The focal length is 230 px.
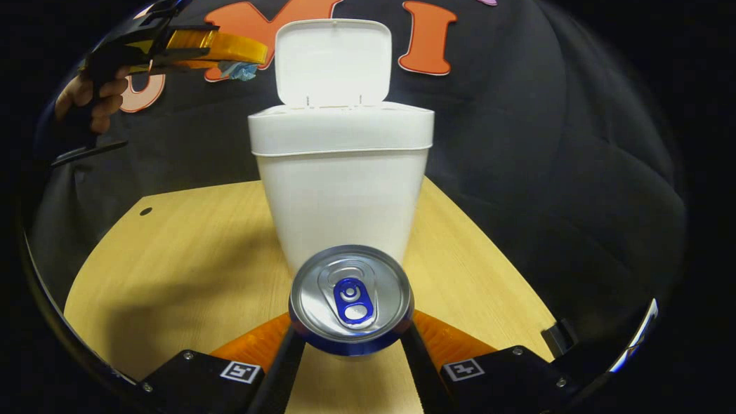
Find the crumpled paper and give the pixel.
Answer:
(239, 71)

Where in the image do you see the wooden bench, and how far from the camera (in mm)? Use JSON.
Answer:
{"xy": [178, 274], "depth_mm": 269}

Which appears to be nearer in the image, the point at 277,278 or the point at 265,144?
the point at 265,144

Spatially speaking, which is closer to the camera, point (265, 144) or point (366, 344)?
point (366, 344)

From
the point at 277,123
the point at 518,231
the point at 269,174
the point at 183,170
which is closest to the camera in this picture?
the point at 277,123

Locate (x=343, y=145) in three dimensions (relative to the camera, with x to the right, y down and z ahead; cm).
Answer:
(-2.2, -6.3, 19.5)

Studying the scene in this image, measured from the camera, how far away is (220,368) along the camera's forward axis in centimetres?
5.1

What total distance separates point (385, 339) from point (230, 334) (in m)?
0.245

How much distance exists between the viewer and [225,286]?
27.3 cm

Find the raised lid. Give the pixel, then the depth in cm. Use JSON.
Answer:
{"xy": [333, 64], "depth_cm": 28.5}

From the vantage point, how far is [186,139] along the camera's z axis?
464 mm

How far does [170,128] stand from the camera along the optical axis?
42.0 centimetres

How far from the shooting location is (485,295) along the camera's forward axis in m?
0.292

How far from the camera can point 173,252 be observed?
0.310 m

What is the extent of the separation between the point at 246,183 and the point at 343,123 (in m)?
0.547

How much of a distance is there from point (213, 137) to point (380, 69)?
1.605 feet

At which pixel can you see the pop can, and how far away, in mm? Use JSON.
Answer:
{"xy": [350, 298], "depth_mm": 95}

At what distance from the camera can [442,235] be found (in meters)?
0.433

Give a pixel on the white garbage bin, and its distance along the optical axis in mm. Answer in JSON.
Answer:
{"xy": [340, 189], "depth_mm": 223}

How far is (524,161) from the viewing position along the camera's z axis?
1.846ft

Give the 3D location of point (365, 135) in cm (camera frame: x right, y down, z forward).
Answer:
(-0.1, -7.3, 19.4)

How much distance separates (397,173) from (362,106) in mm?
187
